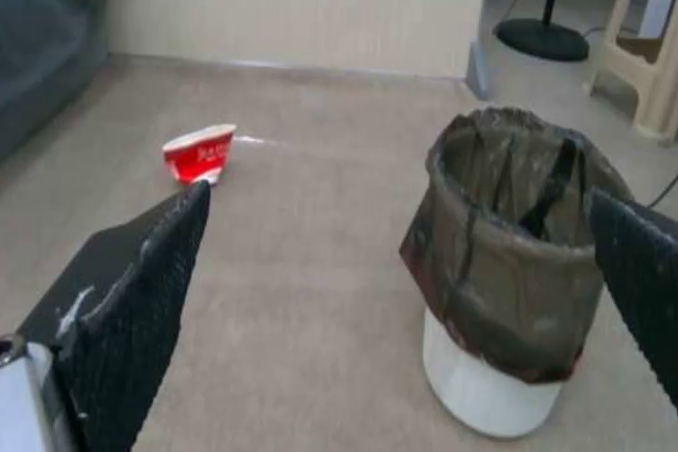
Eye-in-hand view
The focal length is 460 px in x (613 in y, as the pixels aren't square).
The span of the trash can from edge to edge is 24.0 cm.
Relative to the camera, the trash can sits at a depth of 46.5 cm.
